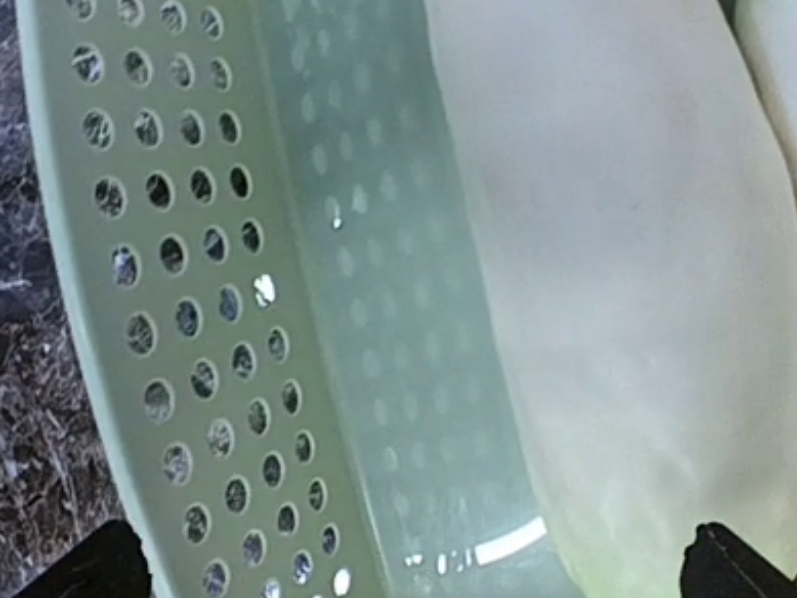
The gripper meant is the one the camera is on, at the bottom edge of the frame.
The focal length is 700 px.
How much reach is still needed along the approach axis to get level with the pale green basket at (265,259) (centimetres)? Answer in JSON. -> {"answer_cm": 10}
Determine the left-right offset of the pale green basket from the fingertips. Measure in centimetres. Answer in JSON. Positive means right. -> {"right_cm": -4}
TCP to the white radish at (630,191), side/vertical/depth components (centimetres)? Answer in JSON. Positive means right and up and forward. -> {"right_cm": 3, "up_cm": 4, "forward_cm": 4}
